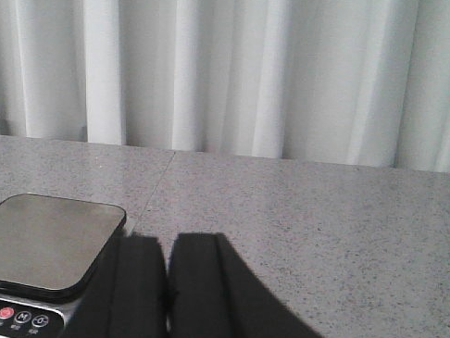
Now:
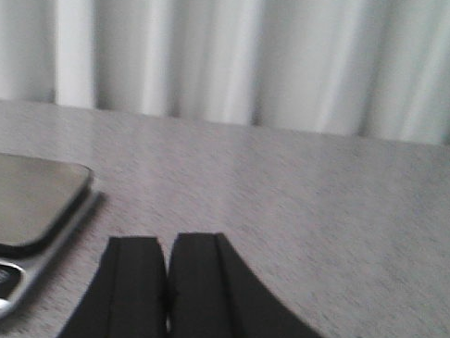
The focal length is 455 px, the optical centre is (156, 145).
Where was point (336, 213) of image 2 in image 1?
[375, 251]
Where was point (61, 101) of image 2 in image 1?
[92, 139]
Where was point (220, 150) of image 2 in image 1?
[252, 186]
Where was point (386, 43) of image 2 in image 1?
[416, 75]
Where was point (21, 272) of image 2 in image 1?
[61, 317]
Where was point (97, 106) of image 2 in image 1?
[127, 143]
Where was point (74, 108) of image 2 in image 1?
[105, 146]
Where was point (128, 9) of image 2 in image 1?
[156, 49]
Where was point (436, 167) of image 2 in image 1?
out of view
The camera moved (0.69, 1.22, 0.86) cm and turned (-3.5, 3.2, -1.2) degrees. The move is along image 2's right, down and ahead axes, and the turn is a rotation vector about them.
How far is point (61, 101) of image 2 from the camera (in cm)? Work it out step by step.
Same point in image 1: (92, 139)
Lens distortion: small
Corrected for the turn = (92, 139) rotated by (3.5, -3.2, 1.2) degrees = (66, 109)
Disparity in y = 109 - 101 = 8 px, too small to triangulate
Depth by eye ~ 76.5 cm
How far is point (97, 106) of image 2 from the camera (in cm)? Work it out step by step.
Same point in image 1: (127, 143)
Lens distortion: small
Corrected for the turn = (127, 143) rotated by (3.5, -3.2, 1.2) degrees = (102, 114)
Disparity in y = 114 - 106 = 8 px, too small to triangulate
Depth by eye ~ 75.9 cm
